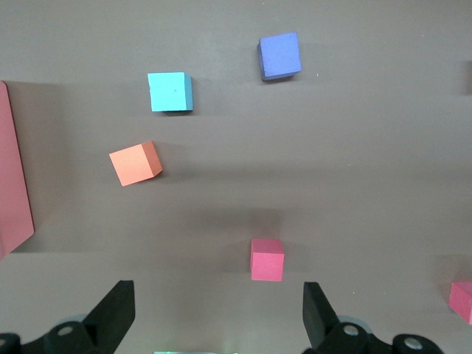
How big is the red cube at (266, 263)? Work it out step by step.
Actual span: about 8.0 cm
Endpoints: (266, 280), (268, 239)
Span in the image = sqrt((268 - 266)^2 + (280 - 239)^2) = 41 px
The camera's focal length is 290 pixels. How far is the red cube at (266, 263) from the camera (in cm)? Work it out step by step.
Depth = focal length * actual span / span in the image = 290 * 8.0 / 41 = 56.6 cm
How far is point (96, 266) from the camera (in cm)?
60.2
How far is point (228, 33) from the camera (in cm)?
49.2
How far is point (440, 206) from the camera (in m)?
0.574
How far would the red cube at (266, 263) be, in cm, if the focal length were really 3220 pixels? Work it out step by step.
Depth = focal length * actual span / span in the image = 3220 * 8.0 / 41 = 628.3 cm
